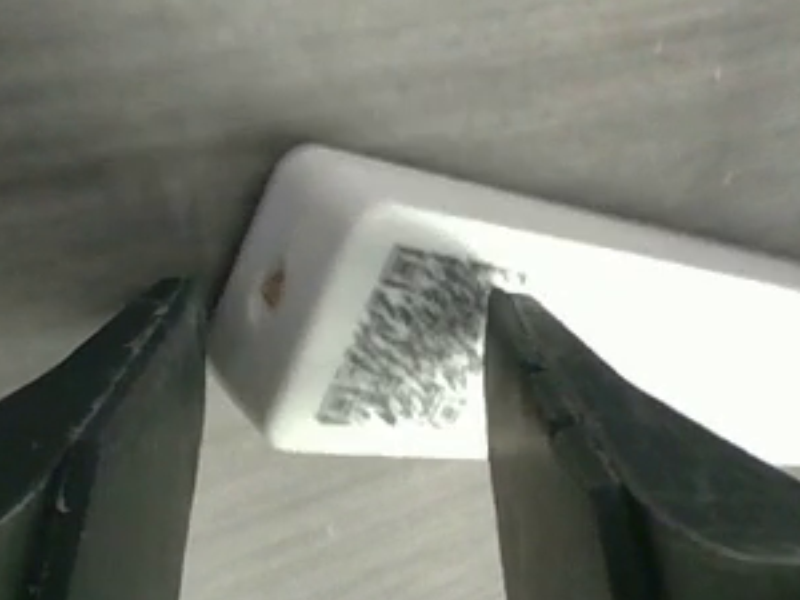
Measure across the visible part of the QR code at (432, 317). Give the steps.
Physical size ≈ 2.4 cm
Edge pixels: (389, 424), (458, 257)
Apparent size = √((458 − 389)² + (424 − 257)²) = 181 px
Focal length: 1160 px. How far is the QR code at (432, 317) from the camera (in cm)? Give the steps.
Depth = focal length × physical size / apparent size = 1160 × 2.4 / 181 = 15.4 cm
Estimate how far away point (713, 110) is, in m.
0.199
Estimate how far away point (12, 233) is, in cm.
13.4
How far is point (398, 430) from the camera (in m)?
0.153
